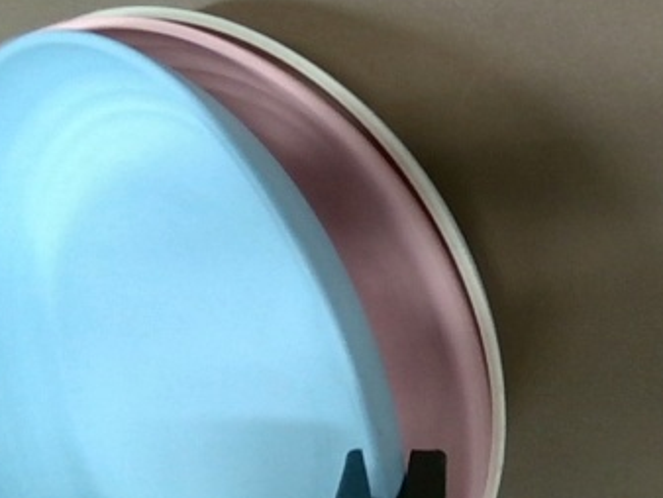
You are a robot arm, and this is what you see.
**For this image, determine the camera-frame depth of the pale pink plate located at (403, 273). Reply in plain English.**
Looks like 7.2 inches.

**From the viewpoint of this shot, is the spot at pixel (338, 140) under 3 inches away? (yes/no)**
no

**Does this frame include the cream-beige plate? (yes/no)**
yes

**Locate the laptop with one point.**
There isn't a laptop in this view.

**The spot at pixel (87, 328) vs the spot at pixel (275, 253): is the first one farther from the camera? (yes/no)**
yes

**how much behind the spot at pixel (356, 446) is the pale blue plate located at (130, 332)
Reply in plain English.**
About 1.7 inches further away.

